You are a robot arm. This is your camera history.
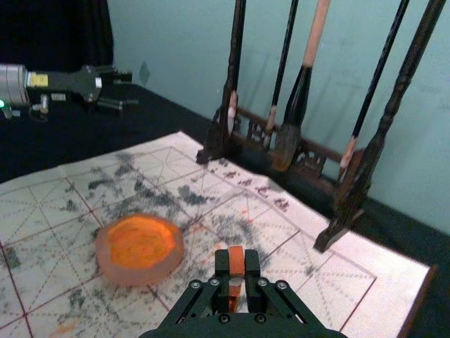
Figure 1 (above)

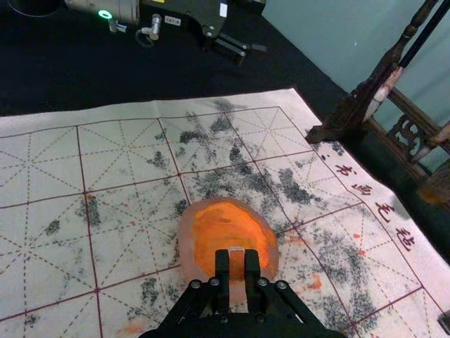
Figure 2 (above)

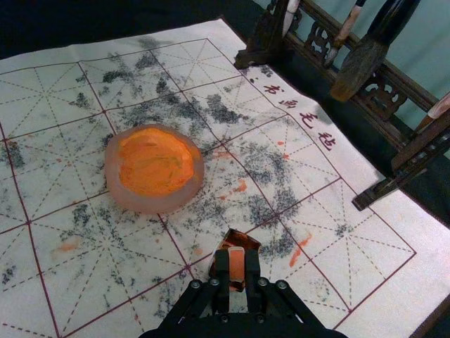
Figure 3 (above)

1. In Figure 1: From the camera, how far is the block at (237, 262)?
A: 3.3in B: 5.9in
B
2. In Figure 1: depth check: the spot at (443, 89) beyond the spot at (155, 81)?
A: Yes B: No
B
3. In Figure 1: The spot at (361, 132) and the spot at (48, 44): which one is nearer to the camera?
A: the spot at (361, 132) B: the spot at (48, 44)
A
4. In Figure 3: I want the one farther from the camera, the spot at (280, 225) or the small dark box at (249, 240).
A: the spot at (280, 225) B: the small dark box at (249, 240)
A
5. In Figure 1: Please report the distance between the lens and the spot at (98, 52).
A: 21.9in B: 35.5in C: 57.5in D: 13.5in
B
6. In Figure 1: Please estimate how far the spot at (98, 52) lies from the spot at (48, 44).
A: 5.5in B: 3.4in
A
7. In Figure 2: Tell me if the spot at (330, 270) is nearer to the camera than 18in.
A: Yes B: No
A
